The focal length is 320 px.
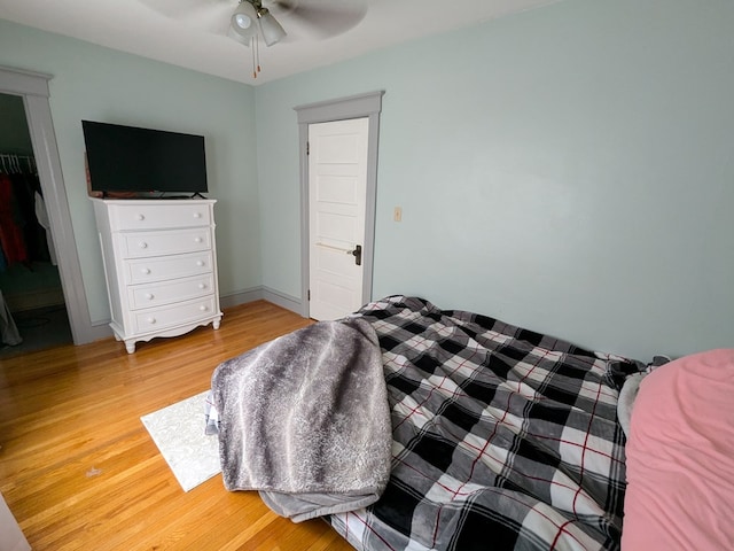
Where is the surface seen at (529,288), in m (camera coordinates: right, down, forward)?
(1.02, 0.08, 2.04)

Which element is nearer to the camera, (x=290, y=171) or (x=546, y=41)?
(x=546, y=41)

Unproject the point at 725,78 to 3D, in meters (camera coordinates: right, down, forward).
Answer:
(1.52, -0.84, 1.38)

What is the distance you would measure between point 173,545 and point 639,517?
5.13 ft

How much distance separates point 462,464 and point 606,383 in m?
0.94

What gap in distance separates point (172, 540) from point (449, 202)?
2292mm

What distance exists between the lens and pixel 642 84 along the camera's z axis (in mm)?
1547

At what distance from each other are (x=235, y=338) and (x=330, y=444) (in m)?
2.18

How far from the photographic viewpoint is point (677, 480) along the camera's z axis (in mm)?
843

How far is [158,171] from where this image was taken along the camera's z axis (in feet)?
9.09

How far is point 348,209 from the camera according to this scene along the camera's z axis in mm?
2943

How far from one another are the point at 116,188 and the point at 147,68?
1.14 metres

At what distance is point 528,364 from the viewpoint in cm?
172

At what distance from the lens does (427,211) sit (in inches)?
94.7

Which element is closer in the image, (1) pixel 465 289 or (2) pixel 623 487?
(2) pixel 623 487

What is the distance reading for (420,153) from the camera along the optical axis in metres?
2.36

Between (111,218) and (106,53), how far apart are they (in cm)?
137

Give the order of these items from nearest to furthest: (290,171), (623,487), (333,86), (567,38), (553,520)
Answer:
(553,520) < (623,487) < (567,38) < (333,86) < (290,171)

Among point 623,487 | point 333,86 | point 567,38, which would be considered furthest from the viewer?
point 333,86

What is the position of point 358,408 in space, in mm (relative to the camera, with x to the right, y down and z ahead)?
(-34, 526, 1290)

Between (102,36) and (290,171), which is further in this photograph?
(290,171)

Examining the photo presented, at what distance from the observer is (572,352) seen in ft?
6.03

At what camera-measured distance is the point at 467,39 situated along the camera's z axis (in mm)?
2041
